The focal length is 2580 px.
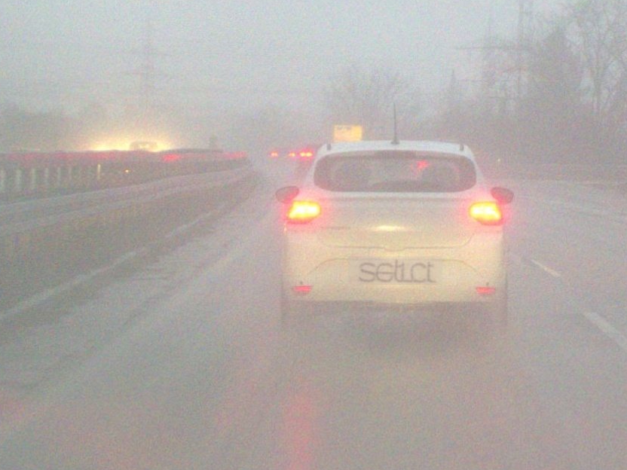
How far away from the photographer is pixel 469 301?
18.2m

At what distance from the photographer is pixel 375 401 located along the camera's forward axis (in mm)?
18166

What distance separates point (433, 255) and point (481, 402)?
1086 mm

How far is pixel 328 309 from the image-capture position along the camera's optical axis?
59.6ft

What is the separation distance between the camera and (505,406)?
18121mm

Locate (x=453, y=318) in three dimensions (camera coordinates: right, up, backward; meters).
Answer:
(0.98, -0.58, -18.11)

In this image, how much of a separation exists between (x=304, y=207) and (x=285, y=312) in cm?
76

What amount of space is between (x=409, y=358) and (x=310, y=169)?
1.49m

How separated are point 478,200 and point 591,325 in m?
1.18

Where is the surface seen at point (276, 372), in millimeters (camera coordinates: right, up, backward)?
(-262, -959, -18166)

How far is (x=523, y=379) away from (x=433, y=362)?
64cm

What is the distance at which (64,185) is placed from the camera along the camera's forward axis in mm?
31145

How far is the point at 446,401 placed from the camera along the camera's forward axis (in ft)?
59.6

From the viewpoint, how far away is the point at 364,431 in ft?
59.3

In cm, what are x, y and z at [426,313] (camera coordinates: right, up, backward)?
(79, -55, -1813)

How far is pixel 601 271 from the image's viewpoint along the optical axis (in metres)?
18.0

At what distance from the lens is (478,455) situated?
1816cm

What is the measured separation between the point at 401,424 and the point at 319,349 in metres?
0.77
